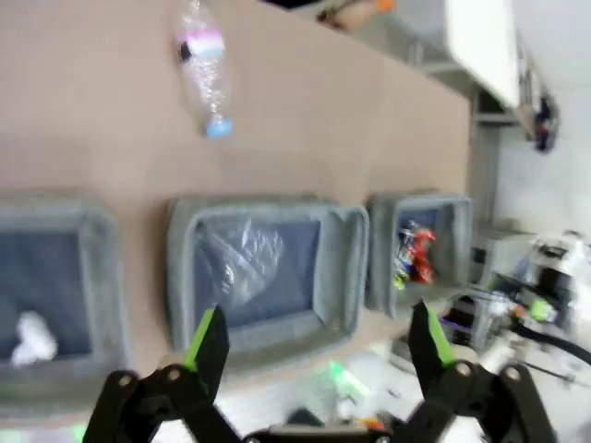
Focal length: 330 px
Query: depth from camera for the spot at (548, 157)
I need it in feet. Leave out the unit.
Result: 9.4
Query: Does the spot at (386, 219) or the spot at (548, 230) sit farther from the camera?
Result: spot at (548, 230)
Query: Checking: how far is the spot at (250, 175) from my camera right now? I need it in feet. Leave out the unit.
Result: 1.5
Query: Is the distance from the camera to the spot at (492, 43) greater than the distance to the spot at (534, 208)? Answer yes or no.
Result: No
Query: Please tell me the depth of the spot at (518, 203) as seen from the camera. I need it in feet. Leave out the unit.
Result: 10.4
